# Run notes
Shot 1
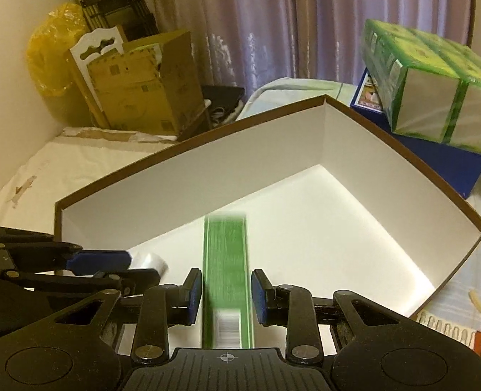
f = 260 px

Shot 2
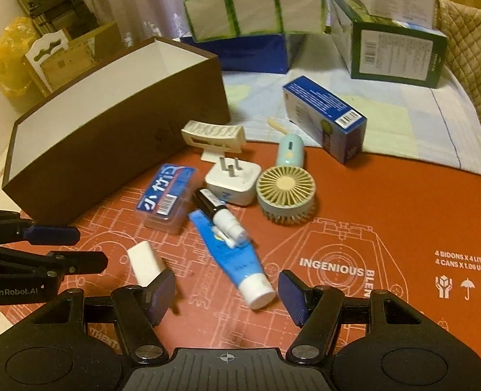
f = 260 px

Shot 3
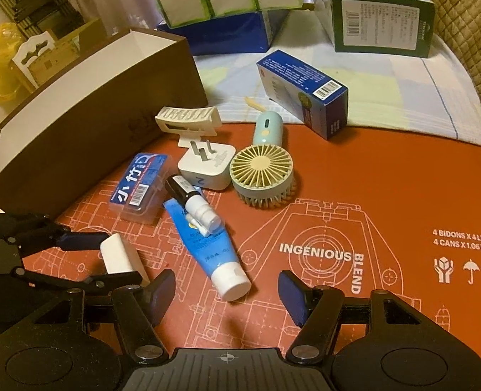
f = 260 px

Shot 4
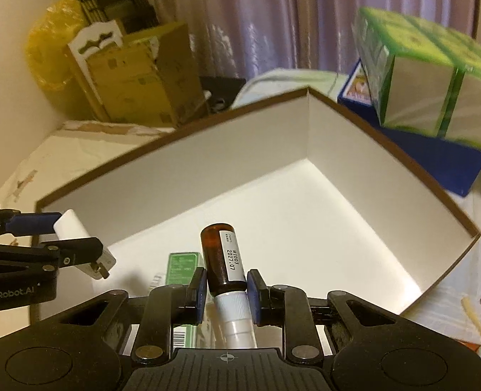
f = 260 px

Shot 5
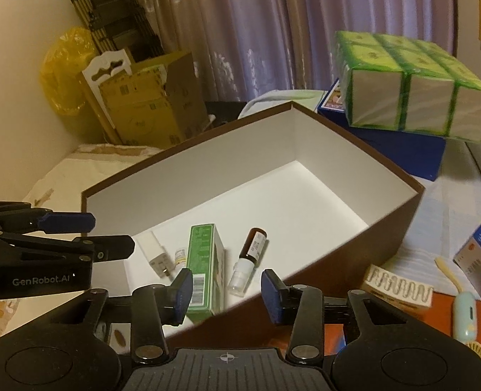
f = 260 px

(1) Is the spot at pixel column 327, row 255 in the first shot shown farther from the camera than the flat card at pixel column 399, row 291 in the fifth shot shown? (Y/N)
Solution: Y
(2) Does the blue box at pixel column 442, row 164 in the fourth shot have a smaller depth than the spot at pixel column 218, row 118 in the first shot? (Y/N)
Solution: Y
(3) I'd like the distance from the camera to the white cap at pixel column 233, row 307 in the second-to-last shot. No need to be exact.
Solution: 5 inches
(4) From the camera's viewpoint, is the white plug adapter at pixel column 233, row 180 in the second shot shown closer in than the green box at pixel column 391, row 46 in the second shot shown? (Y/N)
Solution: Y
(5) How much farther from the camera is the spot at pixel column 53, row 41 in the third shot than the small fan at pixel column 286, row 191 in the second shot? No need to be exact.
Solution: 33 inches
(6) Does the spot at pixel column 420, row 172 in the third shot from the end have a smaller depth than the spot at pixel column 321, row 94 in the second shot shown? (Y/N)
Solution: Y
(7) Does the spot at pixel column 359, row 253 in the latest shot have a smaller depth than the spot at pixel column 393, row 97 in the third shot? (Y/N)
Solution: Y
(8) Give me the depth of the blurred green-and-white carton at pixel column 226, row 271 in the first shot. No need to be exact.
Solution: 5 inches
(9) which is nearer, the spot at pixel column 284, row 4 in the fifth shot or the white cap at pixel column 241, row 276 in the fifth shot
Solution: the white cap at pixel column 241, row 276 in the fifth shot
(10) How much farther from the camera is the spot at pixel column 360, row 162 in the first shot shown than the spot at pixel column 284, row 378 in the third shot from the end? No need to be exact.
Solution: 10 inches
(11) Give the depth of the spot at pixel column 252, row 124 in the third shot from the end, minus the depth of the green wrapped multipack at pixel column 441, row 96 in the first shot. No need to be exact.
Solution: 5 inches
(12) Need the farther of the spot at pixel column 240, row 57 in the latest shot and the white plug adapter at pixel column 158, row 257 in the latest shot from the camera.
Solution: the spot at pixel column 240, row 57 in the latest shot
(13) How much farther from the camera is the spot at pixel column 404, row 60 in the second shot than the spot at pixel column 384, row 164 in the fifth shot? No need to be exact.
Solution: 5 inches
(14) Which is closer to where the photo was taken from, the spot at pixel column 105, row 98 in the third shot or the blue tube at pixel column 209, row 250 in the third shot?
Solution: the blue tube at pixel column 209, row 250 in the third shot
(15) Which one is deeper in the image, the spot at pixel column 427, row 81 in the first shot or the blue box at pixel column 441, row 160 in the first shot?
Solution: the blue box at pixel column 441, row 160 in the first shot
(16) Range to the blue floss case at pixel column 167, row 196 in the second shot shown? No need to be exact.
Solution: 12 inches
